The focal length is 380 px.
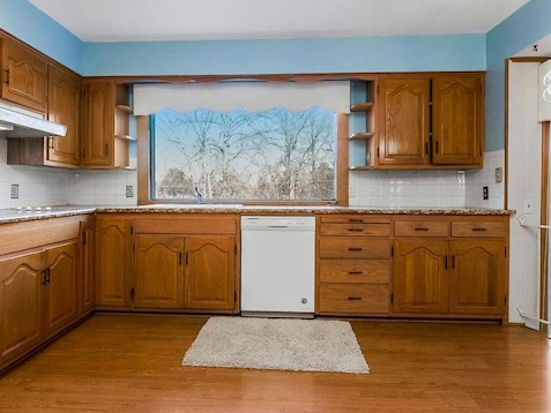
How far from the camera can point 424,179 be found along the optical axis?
3.68 m

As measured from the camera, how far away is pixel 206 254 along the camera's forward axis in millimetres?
3171

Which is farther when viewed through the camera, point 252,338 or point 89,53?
point 89,53

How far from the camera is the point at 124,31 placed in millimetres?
3197

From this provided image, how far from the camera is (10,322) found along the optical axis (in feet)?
7.03

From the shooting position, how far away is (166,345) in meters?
2.62

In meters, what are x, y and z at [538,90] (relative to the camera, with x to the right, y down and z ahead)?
(2.07, -0.92, 3.10)

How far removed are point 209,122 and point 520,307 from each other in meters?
3.14

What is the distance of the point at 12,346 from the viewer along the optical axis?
84.9 inches

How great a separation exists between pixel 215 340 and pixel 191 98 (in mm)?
2176

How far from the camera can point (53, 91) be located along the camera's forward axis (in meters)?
3.02

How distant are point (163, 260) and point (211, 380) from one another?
4.20 feet

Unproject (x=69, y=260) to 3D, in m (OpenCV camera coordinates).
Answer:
(-1.52, 0.39, 2.78)

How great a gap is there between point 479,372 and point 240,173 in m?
2.49

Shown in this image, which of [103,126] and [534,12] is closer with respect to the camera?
[534,12]

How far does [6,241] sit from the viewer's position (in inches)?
82.4

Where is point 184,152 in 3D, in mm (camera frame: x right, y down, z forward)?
(-924, -544, 3806)

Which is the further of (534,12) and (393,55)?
(393,55)

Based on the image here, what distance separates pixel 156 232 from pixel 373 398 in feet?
6.67

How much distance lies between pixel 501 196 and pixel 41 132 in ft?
11.6

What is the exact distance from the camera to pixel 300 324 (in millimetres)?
3025
